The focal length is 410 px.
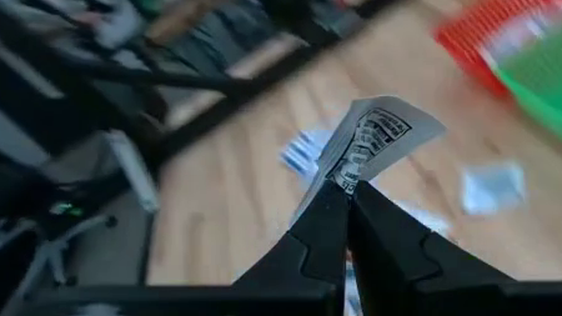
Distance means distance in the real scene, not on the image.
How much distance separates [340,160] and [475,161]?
32.2 cm

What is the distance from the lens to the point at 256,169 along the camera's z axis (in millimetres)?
588

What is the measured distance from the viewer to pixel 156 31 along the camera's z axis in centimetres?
179.4

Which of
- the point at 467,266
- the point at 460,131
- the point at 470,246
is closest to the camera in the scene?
the point at 467,266

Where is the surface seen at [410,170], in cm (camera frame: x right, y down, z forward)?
(13.5, 1.3, 41.7)

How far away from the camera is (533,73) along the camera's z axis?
361 mm

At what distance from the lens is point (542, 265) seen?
0.286m

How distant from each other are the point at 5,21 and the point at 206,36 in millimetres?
1463

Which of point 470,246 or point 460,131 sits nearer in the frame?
point 470,246

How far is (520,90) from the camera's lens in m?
0.324

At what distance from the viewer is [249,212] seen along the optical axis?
1.749 ft

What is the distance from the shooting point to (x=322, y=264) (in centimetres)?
6.6

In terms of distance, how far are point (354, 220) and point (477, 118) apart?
1.217ft

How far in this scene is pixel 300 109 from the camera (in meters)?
0.621

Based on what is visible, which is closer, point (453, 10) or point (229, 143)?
point (453, 10)

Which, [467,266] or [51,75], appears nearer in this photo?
[467,266]

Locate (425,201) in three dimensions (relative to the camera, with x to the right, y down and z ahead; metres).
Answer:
(0.138, 0.042, 0.383)

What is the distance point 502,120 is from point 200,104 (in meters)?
0.566

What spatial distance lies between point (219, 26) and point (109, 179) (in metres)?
1.386

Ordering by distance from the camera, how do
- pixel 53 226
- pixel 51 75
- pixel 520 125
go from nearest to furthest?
pixel 520 125 → pixel 51 75 → pixel 53 226

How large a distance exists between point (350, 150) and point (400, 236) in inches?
1.21

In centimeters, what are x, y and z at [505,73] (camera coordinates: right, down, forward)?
(20.9, -7.9, 35.9)

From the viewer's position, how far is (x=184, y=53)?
195.2 cm
